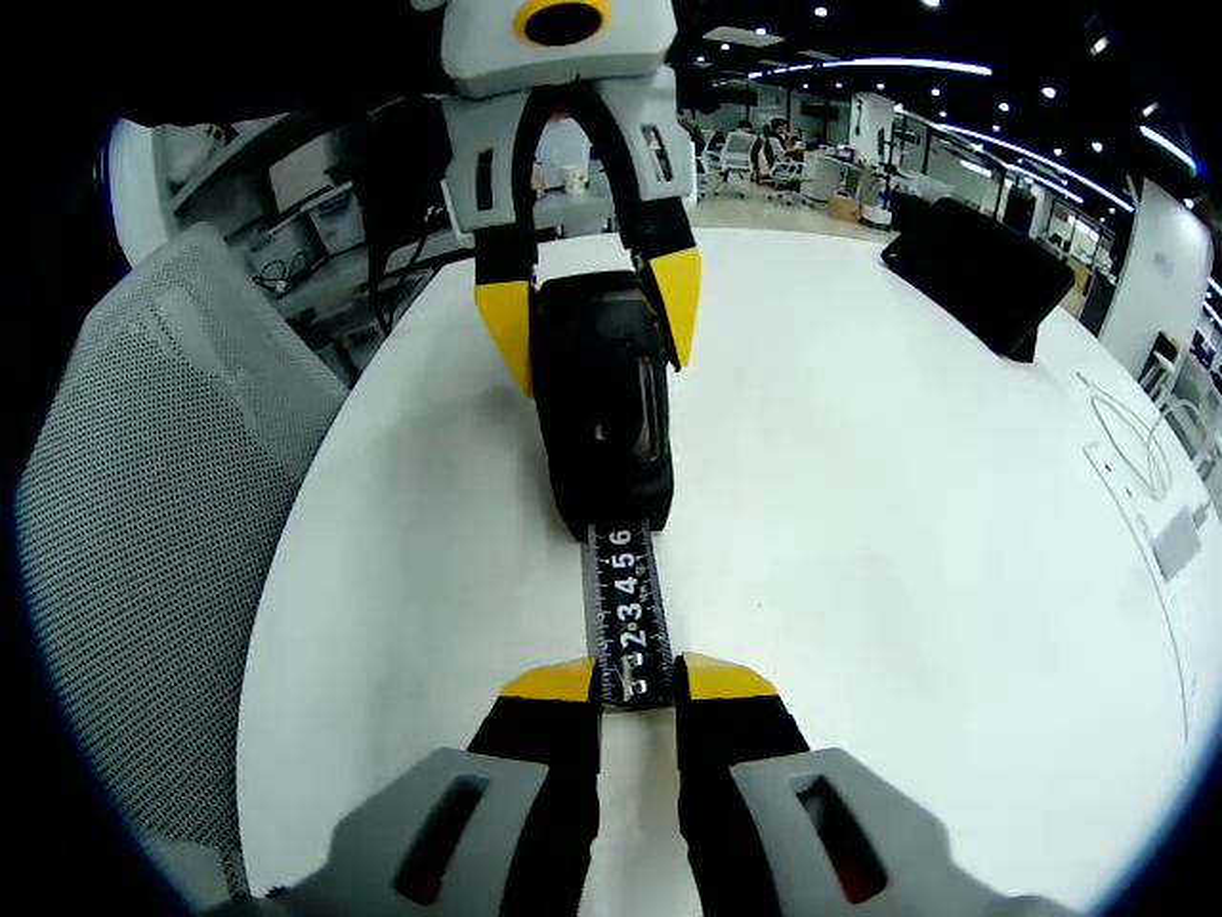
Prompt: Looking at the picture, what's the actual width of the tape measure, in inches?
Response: Around 0.9 inches.

